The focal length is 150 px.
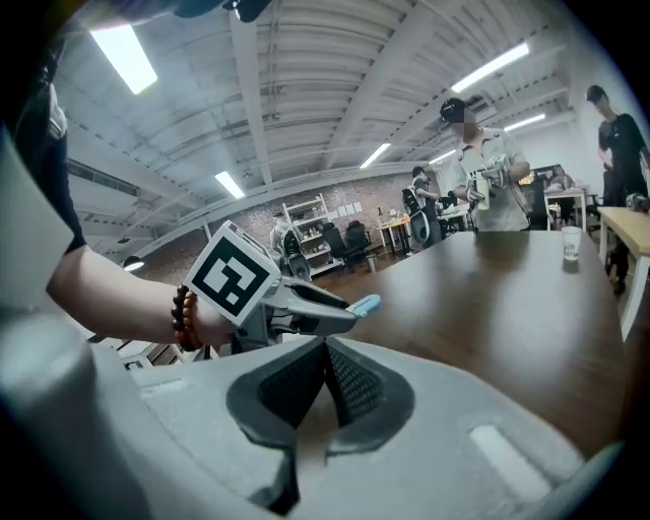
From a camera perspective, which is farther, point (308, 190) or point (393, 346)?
point (308, 190)

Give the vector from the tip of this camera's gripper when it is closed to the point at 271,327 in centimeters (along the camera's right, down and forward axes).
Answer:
(-5.5, 2.4, 5.6)

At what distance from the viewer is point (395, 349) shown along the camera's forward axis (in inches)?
10.36

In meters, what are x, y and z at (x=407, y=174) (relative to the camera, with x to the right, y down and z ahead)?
(2.891, -3.044, 4.663)

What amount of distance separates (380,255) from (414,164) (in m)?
3.792

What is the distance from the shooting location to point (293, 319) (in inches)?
6.54

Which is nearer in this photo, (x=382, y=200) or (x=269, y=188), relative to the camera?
(x=269, y=188)

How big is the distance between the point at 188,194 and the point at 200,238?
119.3cm

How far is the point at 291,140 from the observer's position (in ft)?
8.085

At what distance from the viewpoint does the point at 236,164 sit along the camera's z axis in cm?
246.0

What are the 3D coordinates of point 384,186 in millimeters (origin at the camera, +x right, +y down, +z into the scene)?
(1863, -2357, 4471)

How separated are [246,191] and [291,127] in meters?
1.848

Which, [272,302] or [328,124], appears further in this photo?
[328,124]

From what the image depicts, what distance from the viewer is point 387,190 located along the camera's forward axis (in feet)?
14.807

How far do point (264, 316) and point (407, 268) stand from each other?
0.634 metres

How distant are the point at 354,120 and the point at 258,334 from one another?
3023 mm

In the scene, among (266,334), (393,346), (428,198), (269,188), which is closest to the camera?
(266,334)

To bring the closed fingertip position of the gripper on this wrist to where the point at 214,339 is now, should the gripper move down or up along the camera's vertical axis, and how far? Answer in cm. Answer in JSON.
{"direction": "down", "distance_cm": 4.9}

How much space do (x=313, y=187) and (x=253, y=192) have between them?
5.090 ft

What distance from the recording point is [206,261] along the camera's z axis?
0.119 m

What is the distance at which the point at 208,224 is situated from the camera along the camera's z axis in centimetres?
330.9

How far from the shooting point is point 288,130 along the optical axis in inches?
84.87

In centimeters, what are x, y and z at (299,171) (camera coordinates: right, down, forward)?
(-70.7, -233.2, 367.2)

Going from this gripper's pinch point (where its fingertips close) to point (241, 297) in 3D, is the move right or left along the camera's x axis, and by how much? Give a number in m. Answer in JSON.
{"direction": "left", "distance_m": 0.071}

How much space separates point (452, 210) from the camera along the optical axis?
2.046 m

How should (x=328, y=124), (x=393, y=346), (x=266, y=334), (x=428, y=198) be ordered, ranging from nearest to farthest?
(x=266, y=334)
(x=393, y=346)
(x=428, y=198)
(x=328, y=124)

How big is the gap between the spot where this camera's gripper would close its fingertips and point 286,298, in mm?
73
